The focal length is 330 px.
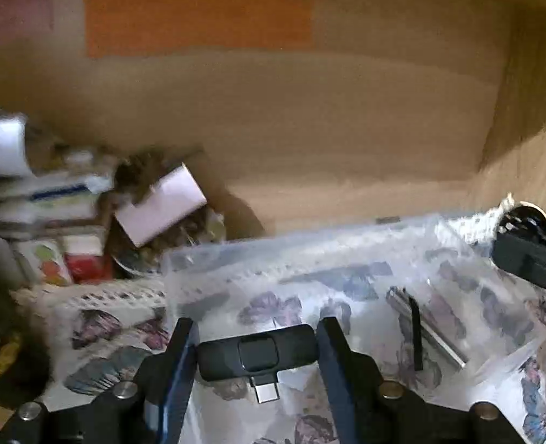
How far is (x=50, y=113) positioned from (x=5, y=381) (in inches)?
9.10

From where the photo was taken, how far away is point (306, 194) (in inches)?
15.43

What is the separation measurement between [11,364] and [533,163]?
23.69 inches

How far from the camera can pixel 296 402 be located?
21.1cm

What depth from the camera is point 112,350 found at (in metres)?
0.221

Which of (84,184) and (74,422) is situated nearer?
(74,422)

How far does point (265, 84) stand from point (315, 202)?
6.18 inches

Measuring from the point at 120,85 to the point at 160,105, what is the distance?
0.143ft

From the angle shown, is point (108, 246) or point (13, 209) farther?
point (108, 246)

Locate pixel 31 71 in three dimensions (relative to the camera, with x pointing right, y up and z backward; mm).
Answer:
(-212, 139, -216)

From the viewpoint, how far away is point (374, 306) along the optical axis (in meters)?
0.296

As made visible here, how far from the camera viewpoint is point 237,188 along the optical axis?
0.358 metres

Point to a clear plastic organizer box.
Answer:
(215,262)

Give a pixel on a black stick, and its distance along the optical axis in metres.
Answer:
[418, 337], 0.252 metres

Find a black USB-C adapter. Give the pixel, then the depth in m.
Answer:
(256, 354), 0.112 m

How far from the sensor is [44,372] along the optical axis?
7.69 inches

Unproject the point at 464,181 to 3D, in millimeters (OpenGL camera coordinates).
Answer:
(307, 68, -468)

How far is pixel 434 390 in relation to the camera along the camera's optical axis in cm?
22.1

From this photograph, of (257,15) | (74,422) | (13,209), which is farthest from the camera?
(257,15)

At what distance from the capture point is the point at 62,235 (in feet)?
0.661
